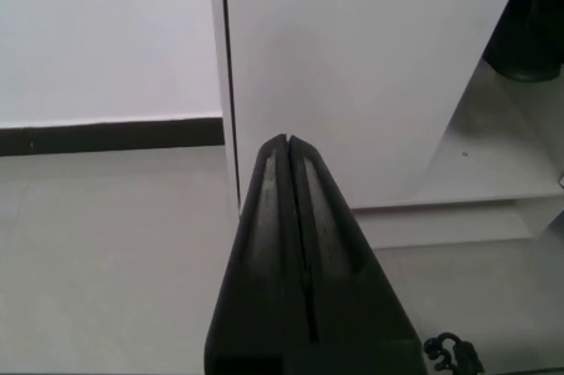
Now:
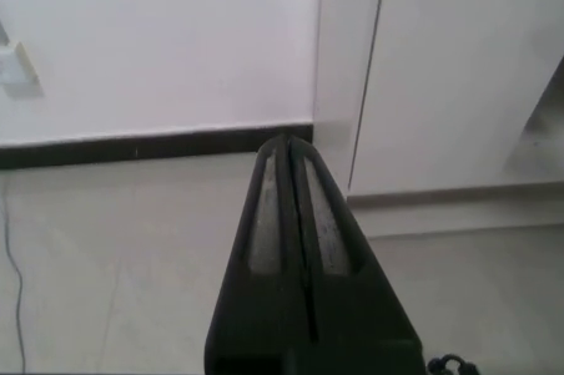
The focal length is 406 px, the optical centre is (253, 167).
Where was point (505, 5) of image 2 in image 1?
[390, 2]
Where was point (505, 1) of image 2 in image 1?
out of view
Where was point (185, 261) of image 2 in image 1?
[63, 275]
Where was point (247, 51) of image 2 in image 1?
[136, 35]
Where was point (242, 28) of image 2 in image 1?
[125, 7]
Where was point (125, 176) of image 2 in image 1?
[15, 172]
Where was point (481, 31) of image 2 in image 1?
[361, 35]
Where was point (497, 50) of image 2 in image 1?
[387, 58]
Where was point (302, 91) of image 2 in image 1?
[210, 82]
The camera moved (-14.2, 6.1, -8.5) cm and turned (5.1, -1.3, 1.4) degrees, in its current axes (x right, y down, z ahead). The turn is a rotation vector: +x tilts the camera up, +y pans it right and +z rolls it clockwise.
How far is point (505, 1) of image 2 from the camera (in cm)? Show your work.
Same point in image 1: out of view, so can't triangulate
Estimated depth ~ 38.6 cm
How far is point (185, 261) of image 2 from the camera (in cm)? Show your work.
Same point in image 1: (63, 275)
Lens distortion: small
Corrected for the turn = (63, 275) rotated by (-5.1, 1.3, -1.4) degrees = (72, 318)
Disparity in x = 72 - 185 = -113 px
Pixels from centre = 72 - 253 = -181 px
Depth = (focal length * move right - pixels from centre * move ahead) / disparity = (406 * (-14.2) - (-181) * (-8.5)) / (-113) = (-5765.2 - 1538.5) / (-113) = -7303.7 / (-113) = 64.6 cm
